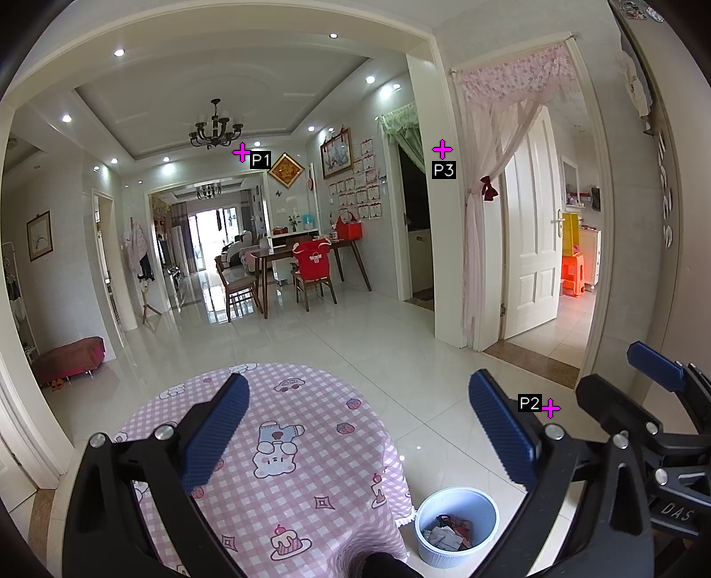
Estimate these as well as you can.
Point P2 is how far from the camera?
1.12m
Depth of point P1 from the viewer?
3.84m
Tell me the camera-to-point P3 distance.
1.59m
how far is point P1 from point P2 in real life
5.05m
